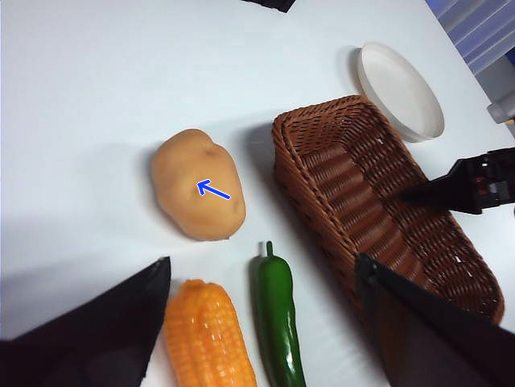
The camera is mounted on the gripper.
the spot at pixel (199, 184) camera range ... 26.9 cm
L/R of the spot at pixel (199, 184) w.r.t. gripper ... Left
